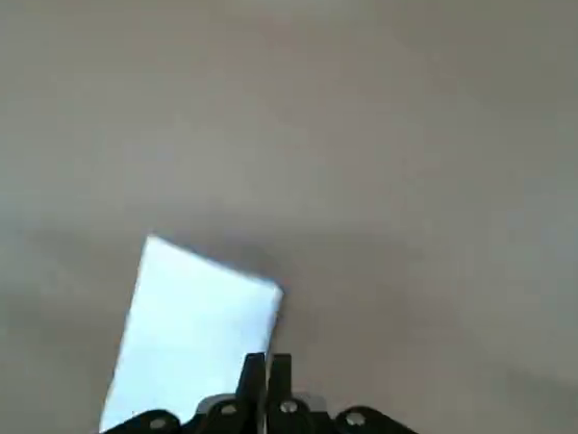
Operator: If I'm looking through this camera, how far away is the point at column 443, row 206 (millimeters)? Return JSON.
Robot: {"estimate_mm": 310}
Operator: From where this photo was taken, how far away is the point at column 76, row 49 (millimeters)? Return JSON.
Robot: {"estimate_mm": 454}
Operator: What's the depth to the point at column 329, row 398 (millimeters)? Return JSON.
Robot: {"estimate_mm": 331}
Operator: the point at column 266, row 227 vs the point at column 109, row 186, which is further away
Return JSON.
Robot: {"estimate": "point at column 109, row 186"}
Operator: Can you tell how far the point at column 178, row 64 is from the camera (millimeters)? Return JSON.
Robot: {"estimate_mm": 404}
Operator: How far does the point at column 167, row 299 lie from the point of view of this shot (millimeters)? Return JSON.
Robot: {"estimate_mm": 390}
